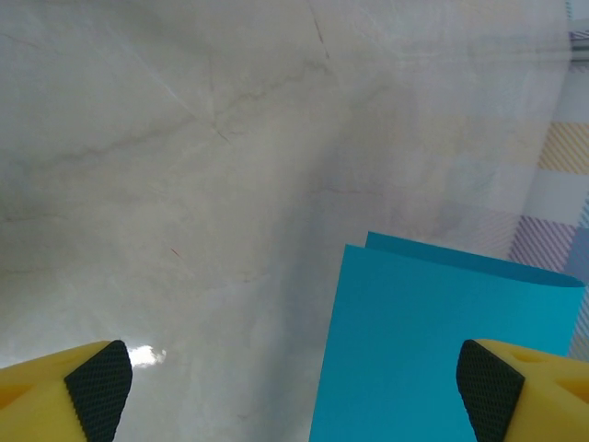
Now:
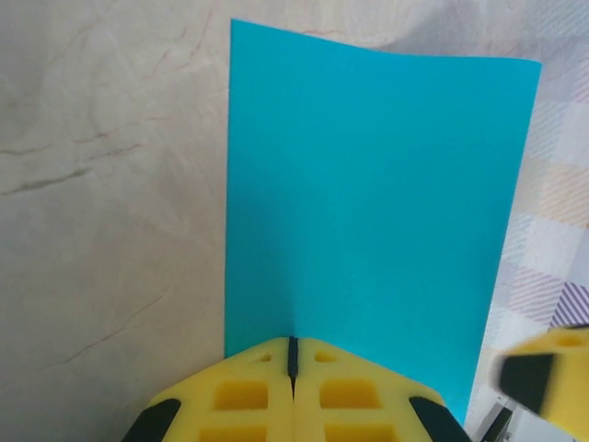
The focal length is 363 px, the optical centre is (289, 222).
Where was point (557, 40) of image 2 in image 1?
[431, 231]
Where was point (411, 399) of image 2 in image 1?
on the gripper
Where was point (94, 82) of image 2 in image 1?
[264, 254]
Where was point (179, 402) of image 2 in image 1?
on the gripper
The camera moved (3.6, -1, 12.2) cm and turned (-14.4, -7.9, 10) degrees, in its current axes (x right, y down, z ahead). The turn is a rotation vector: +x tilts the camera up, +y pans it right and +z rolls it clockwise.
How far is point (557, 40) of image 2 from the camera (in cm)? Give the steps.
Match in image 1: (431, 231)
Lens distortion: small
Without the rotation = (431, 231) rotated by (14.4, 7.9, -10) degrees = (490, 103)
Parallax in x = 490 − 557 = -67 px
Pixels from centre = 490 − 289 = 201 px
Depth = (focal length × move right − pixels from centre × move ahead) / parallax = (363 × 3.6 − 201 × 12.2) / (-67) = (1306.8 − 2452.2) / (-67) = -1145.4 / (-67) = 17.1 cm
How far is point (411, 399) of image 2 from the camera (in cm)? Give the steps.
Match in image 1: it moves with the camera, so can't triangulate
Depth by eye ≈ 6.2 cm
